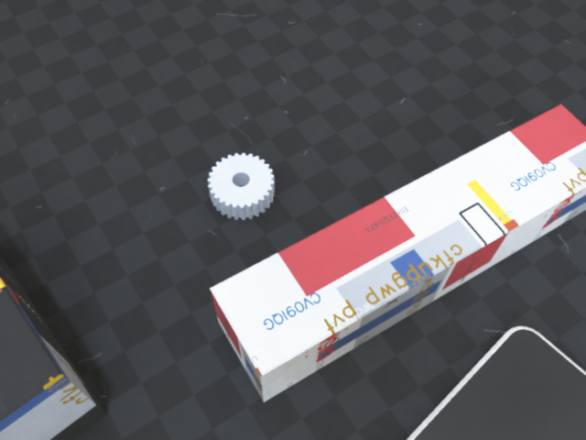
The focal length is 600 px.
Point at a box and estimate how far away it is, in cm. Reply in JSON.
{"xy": [402, 251], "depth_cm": 26.4}
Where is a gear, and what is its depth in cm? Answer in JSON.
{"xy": [237, 177], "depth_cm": 32.3}
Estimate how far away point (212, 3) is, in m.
0.405
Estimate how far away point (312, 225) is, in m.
0.318
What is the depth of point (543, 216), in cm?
28.4
